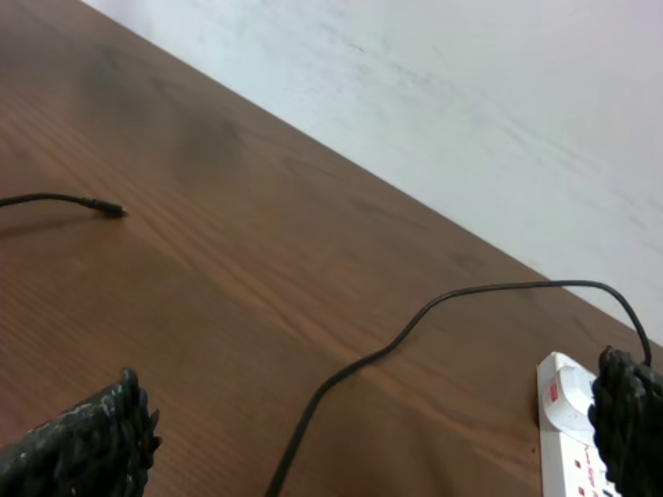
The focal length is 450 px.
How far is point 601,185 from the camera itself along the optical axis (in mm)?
532

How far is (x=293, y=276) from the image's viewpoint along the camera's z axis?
1.277 ft

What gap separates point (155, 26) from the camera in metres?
0.672

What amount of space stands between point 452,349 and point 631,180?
33.1 cm

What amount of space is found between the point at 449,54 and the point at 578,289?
14.01 inches

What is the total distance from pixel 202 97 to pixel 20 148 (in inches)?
10.47

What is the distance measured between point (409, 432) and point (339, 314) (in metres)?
0.110

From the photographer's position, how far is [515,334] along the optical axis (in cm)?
45.1

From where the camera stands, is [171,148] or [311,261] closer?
[311,261]

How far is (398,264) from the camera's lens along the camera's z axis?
471 millimetres

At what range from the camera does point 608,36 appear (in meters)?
0.468

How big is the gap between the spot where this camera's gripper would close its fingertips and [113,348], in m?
0.226

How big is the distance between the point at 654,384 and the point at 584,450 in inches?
11.74

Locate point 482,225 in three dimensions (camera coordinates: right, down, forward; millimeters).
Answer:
(211, -32, 610)

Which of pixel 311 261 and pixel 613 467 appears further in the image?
pixel 311 261

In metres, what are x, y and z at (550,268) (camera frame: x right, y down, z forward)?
(0.302, 0.028, 0.598)

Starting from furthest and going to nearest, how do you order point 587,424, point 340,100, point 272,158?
point 340,100 > point 272,158 > point 587,424

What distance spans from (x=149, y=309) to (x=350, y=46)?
430mm

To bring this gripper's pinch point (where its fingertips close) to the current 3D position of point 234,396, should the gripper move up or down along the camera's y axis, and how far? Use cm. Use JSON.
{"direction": "down", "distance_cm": 5.6}

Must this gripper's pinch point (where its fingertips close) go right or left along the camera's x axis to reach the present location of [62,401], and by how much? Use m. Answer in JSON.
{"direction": "left", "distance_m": 0.145}

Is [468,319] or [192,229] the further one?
[468,319]

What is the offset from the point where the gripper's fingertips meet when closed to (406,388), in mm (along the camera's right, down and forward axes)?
(52, 72, 243)

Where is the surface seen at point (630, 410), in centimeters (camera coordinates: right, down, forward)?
(5.6, 3.1, 8.0)

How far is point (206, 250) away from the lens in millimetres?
374

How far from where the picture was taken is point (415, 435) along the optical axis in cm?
30.6

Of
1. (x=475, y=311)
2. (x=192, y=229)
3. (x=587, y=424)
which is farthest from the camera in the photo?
(x=475, y=311)

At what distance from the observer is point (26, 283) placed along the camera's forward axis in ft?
0.940
